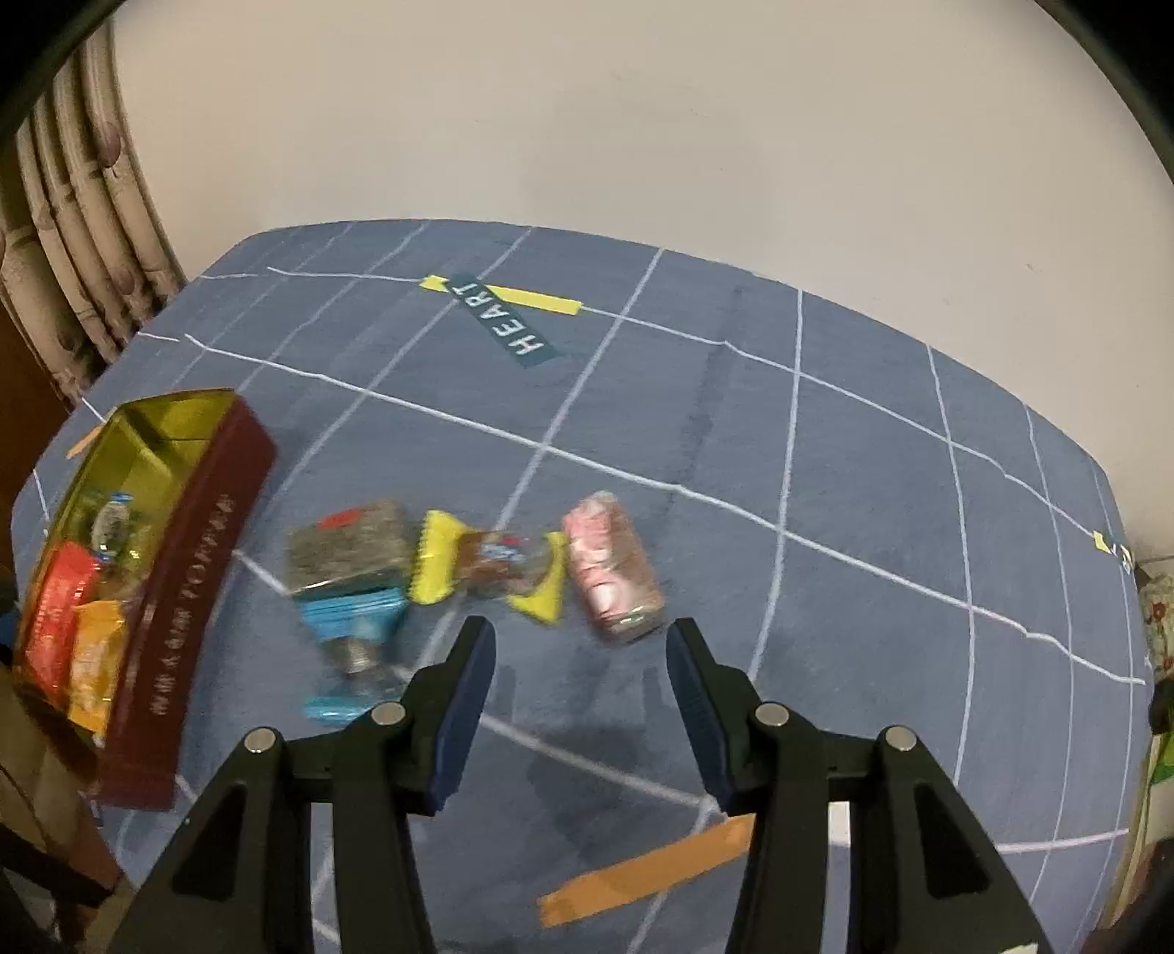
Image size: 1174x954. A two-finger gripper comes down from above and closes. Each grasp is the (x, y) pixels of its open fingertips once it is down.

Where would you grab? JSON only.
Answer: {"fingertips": [[548, 604], [659, 558]]}

